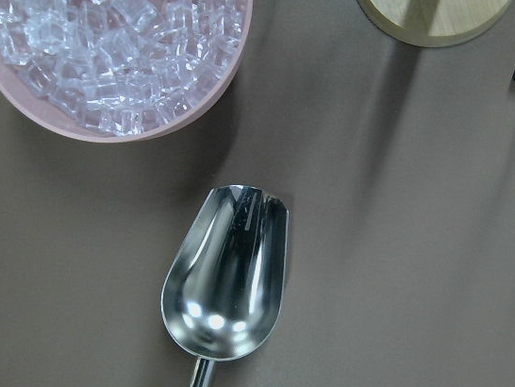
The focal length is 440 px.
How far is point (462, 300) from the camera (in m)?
0.391
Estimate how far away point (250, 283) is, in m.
0.371
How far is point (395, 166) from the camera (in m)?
0.391
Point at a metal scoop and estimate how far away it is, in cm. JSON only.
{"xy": [228, 274], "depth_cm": 36.9}
